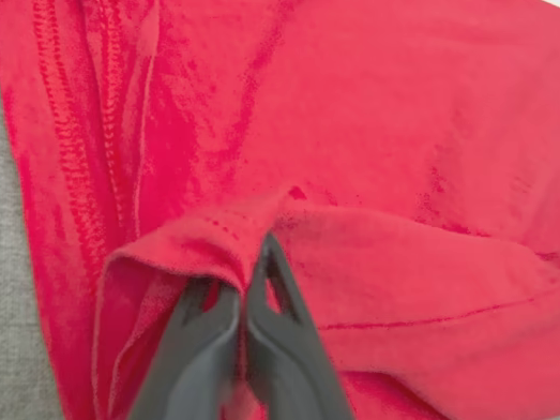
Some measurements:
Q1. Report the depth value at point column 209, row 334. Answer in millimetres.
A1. roughly 77 millimetres

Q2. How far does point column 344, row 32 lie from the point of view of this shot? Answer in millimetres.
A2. roughly 216 millimetres

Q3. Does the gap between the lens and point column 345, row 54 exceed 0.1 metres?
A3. yes

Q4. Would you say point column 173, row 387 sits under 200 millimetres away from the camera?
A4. yes

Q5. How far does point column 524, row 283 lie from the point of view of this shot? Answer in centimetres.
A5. roughly 19.1 centimetres

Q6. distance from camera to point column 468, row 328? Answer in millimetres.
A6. roughly 168 millimetres

